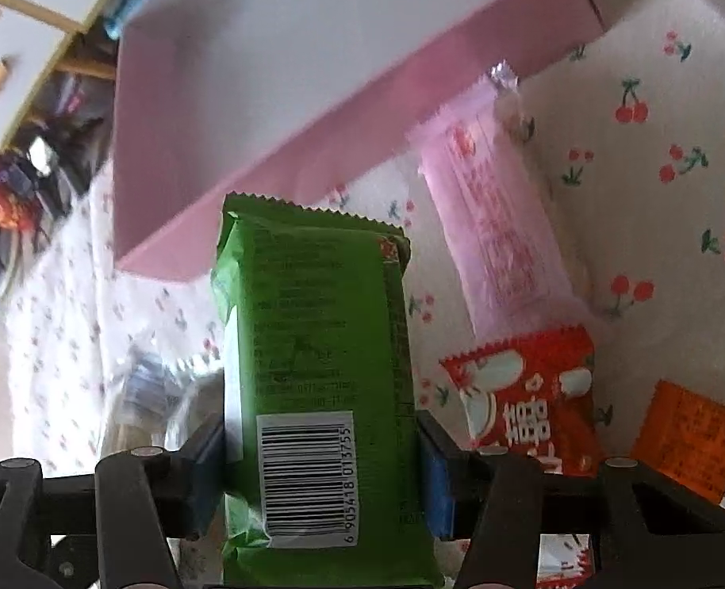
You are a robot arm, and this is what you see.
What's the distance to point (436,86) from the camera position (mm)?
Roughly 202 millimeters
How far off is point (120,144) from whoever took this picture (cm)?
Roughly 31.2 centimeters
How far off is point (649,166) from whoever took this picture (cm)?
Roughly 17.3 centimeters
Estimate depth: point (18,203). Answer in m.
Roughly 1.317 meters
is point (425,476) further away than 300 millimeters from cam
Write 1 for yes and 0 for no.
0
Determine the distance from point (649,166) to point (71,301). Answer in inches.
Roughly 15.8 inches
